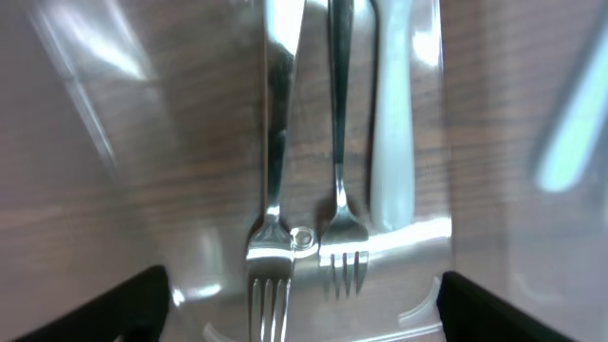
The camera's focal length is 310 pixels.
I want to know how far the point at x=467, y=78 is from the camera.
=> 5.5 inches
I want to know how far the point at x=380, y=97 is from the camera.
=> 5.5 inches
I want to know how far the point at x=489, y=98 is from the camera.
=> 5.6 inches
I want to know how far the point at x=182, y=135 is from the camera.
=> 5.6 inches
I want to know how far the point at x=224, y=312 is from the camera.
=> 7.2 inches
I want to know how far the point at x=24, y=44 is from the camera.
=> 5.0 inches
